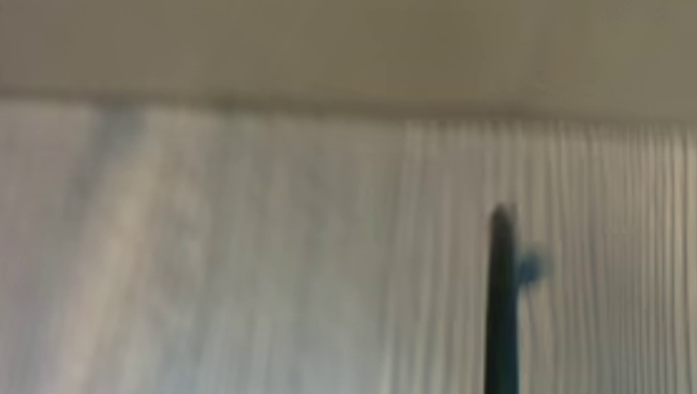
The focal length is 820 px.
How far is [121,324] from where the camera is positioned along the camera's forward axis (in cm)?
43.8

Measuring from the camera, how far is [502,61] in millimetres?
387

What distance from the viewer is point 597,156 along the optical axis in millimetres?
441

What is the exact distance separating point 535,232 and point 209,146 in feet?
0.599

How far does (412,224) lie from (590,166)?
0.342 ft

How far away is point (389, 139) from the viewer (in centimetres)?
45.6

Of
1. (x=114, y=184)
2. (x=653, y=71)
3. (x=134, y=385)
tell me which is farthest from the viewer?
(x=114, y=184)

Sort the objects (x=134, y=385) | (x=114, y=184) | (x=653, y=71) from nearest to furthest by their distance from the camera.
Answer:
1. (x=653, y=71)
2. (x=134, y=385)
3. (x=114, y=184)

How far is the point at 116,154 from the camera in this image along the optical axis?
1.537 ft

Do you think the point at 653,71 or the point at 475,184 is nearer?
the point at 653,71

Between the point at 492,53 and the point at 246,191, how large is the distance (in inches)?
6.12

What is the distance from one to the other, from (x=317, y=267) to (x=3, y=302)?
15.5cm

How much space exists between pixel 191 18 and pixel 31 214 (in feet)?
0.493

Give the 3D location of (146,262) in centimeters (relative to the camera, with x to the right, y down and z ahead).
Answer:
(-10.0, 3.4, 44.7)

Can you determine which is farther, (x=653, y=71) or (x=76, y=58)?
(x=76, y=58)

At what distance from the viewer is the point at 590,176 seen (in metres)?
0.437

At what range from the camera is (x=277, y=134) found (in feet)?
1.519

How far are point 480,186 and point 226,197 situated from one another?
0.443 feet

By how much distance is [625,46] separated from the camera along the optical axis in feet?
1.178

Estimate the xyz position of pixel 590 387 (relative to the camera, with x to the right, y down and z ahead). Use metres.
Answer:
(0.124, 0.098, 0.401)

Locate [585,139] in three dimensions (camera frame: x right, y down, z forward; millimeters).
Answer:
(134, -33, 444)

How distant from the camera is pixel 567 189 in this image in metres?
0.436

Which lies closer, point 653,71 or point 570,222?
point 653,71
